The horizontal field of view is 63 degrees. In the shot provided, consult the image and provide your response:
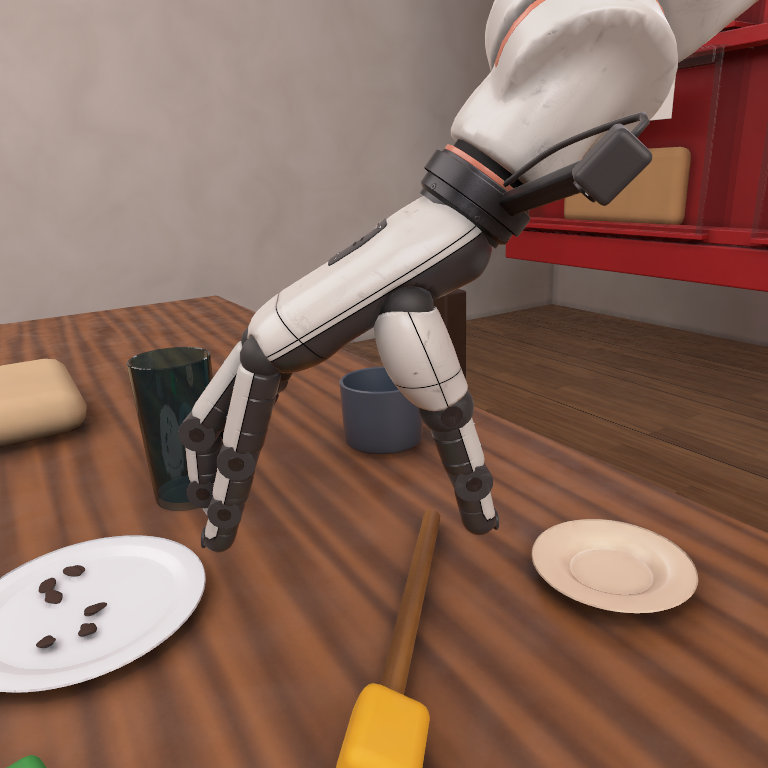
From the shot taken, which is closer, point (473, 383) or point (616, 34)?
point (616, 34)

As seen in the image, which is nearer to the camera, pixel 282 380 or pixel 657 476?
pixel 282 380

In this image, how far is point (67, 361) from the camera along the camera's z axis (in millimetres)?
1175

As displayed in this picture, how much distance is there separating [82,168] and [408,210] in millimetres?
3353

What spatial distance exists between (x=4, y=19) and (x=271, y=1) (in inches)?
52.16

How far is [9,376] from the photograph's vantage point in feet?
2.913

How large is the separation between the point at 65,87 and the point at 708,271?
2.989 metres

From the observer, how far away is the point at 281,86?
358.9 centimetres

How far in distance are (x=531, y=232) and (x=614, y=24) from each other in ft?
9.142

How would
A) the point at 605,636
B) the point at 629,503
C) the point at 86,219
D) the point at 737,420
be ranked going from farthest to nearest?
the point at 86,219
the point at 737,420
the point at 629,503
the point at 605,636

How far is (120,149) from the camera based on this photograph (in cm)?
323.4

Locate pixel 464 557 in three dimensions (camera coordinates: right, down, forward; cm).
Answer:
(6.9, 14.8, 53.8)

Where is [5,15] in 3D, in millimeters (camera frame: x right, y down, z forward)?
(-1709, -1664, 2851)

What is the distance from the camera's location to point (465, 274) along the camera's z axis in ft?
1.120

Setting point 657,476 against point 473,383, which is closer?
point 657,476

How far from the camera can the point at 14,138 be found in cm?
298.4

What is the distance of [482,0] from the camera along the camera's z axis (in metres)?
4.146

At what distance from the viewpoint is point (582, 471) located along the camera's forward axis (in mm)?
680

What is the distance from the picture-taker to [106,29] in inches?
120.90

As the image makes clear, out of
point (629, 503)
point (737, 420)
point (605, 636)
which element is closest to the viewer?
point (605, 636)

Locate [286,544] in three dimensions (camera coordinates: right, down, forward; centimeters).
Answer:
(-8.8, 14.4, 56.7)

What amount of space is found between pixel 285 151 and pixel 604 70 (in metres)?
3.665

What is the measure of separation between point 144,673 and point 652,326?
14.717 ft
